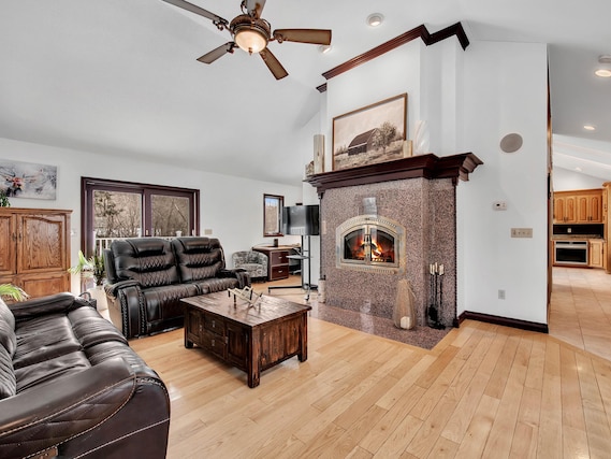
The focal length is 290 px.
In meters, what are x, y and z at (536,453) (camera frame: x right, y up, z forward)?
(1.28, -1.23, 1.56)

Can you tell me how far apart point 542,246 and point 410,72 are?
261cm

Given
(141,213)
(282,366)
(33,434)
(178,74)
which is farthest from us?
(141,213)

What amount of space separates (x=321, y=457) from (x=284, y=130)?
5622mm

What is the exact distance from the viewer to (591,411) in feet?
6.15

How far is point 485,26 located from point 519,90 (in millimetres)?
840

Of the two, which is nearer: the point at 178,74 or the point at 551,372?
the point at 551,372

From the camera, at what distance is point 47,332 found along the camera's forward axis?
219cm

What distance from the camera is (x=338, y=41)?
3830 millimetres

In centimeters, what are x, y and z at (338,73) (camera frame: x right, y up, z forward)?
(52, 240, 448)

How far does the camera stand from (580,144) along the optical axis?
18.0 feet

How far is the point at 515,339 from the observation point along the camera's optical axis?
122 inches

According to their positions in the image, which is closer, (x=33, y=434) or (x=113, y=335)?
(x=33, y=434)

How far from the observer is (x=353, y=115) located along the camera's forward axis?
4.22 meters

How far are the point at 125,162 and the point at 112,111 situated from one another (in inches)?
51.2

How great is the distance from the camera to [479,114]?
3.62m

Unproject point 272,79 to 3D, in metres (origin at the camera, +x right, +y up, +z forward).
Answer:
(-0.52, 2.40, 4.70)

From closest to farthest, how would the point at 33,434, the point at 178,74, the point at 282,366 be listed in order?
the point at 33,434 < the point at 282,366 < the point at 178,74

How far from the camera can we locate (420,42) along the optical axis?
3513 mm

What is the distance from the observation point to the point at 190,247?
14.3 feet

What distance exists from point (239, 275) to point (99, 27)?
11.0 ft

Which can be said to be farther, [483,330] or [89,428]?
[483,330]

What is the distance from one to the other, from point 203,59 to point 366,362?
3278mm
